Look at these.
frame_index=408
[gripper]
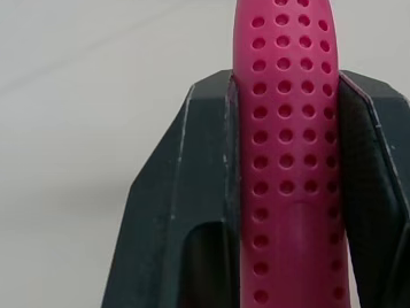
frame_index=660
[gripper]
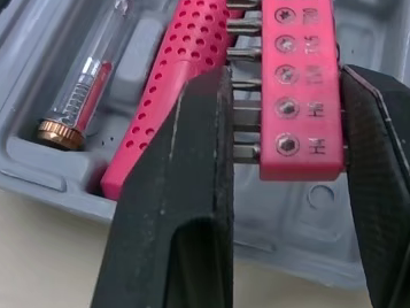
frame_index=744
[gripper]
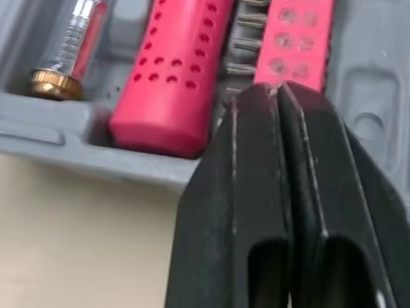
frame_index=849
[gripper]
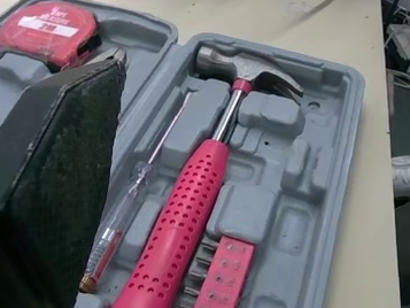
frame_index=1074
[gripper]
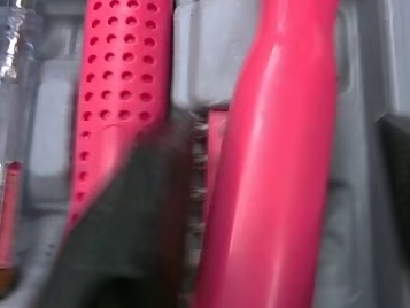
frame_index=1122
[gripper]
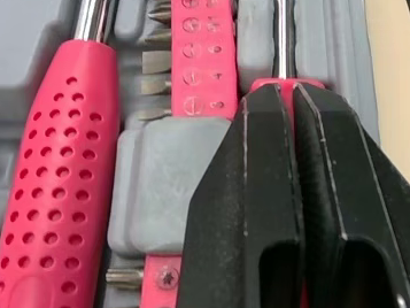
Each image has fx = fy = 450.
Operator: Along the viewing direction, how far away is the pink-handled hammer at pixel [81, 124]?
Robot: 10.8 cm
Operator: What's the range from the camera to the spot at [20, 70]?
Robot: 11.7 cm
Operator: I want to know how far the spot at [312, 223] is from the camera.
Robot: 6.5 cm
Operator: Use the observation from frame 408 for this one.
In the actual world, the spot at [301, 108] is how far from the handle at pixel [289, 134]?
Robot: 0.5 cm
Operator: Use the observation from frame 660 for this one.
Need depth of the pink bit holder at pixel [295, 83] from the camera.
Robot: 9.2 cm
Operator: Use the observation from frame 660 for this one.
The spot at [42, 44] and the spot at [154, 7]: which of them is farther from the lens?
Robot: The spot at [154, 7]
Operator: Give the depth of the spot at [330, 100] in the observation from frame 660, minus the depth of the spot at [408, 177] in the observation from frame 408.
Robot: 3.1 cm
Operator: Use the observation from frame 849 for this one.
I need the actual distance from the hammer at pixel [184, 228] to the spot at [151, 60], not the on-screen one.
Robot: 12.2 cm
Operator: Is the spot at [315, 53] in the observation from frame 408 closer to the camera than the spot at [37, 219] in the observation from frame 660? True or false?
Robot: True
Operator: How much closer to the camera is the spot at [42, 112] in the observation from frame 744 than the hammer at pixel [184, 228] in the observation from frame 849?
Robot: 10.7 cm
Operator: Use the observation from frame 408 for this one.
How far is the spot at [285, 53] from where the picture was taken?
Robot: 8.1 cm
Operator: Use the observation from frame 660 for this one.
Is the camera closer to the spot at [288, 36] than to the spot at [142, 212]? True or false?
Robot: False
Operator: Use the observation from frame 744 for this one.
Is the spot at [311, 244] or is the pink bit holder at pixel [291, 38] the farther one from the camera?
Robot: The pink bit holder at pixel [291, 38]
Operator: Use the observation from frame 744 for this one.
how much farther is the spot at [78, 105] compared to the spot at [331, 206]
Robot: 4.9 cm
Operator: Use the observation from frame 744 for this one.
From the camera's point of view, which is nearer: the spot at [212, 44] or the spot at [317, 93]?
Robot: The spot at [317, 93]
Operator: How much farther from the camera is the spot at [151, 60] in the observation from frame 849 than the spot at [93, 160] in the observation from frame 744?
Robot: 18.7 cm
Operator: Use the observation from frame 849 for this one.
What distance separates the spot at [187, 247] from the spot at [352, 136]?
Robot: 11.4 cm
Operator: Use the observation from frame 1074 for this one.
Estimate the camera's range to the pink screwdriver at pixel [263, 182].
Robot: 8.3 cm
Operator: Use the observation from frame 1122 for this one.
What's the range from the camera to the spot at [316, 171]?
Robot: 6.7 cm
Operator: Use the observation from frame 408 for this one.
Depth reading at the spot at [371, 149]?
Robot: 6.4 cm
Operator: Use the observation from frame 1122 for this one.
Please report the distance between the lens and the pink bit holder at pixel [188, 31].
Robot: 11.6 cm
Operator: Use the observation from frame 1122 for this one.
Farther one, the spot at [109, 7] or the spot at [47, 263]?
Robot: The spot at [109, 7]
